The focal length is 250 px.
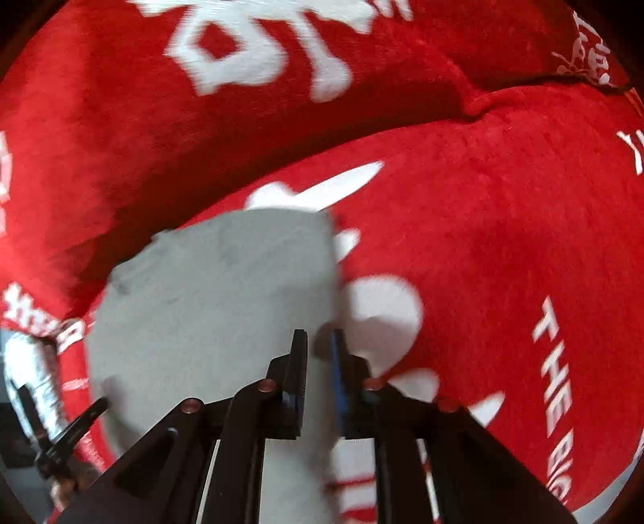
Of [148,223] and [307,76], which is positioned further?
[148,223]

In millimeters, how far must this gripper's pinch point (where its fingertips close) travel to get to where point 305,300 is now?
27

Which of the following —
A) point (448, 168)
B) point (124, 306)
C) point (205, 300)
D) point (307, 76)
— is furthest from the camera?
point (124, 306)

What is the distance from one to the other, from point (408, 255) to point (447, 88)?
13.6 centimetres

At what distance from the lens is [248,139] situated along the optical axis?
0.148 metres

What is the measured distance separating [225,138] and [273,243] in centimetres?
8.1

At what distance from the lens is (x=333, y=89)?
0.123 meters

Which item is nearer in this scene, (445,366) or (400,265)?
(445,366)

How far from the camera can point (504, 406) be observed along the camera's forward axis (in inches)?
4.02

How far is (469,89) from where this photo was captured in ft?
0.426

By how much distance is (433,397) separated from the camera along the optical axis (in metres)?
0.117

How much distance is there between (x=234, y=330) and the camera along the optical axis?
15.8 centimetres

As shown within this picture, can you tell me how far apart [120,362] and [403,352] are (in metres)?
0.310

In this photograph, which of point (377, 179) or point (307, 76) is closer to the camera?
point (307, 76)

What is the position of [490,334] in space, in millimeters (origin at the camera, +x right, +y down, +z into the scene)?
(103, 35, 117)

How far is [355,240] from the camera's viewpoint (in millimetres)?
156

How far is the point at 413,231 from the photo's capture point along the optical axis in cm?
14.5

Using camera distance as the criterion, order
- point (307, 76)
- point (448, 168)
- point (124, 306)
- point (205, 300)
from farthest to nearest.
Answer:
1. point (124, 306)
2. point (205, 300)
3. point (448, 168)
4. point (307, 76)

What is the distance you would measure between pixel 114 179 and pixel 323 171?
0.543ft

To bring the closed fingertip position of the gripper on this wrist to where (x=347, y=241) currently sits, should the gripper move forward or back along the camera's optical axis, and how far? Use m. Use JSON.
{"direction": "forward", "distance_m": 0.028}

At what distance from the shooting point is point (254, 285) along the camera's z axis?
6.31 inches

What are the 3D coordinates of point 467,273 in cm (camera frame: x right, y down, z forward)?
(9.1, -0.1, 13.0)

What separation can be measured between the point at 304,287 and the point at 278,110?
112 mm

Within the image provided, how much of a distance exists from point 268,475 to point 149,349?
16.4 centimetres

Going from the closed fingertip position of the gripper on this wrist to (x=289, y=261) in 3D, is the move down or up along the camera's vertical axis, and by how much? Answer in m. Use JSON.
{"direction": "up", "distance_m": 0.045}

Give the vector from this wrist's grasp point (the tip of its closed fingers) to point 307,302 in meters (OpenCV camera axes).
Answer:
(-0.006, -0.020, 0.013)

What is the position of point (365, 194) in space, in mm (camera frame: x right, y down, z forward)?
(34, -55, 162)
